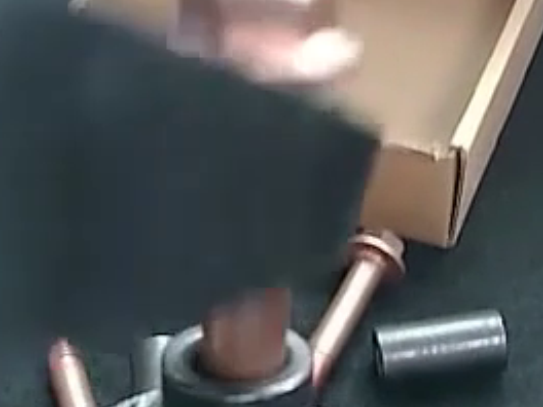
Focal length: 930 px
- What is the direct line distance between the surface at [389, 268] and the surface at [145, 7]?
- 16.9 cm
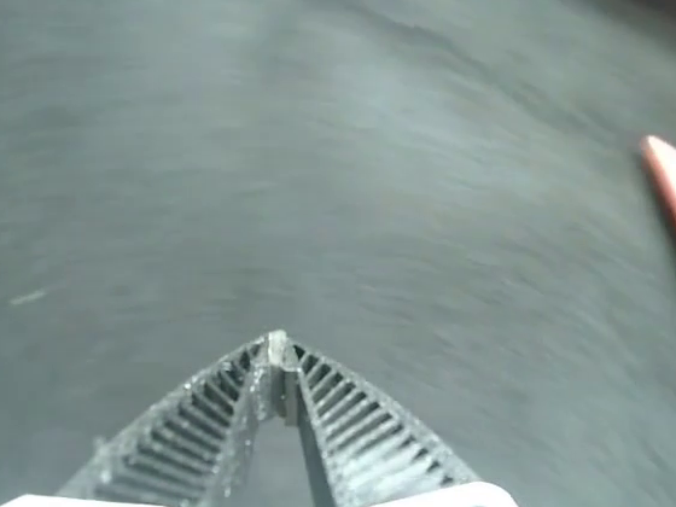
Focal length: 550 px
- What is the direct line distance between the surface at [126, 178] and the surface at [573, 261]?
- 12.9 cm
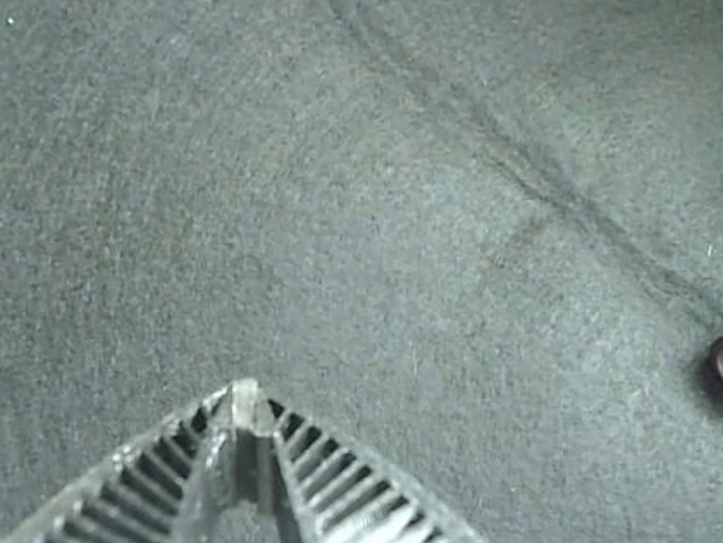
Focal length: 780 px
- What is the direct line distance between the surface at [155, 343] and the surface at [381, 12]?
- 11.6 cm
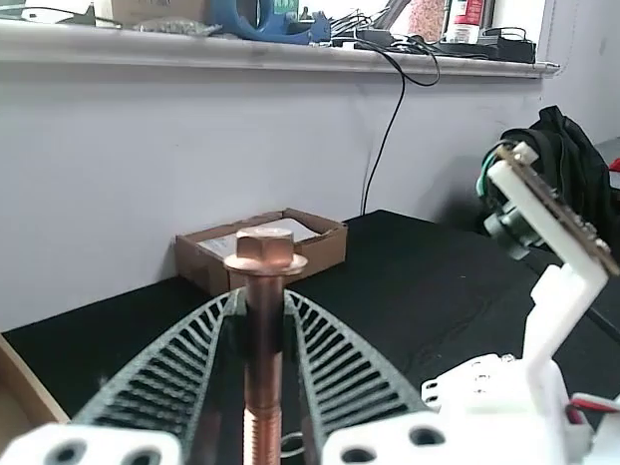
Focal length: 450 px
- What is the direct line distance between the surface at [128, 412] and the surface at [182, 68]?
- 50.7 cm
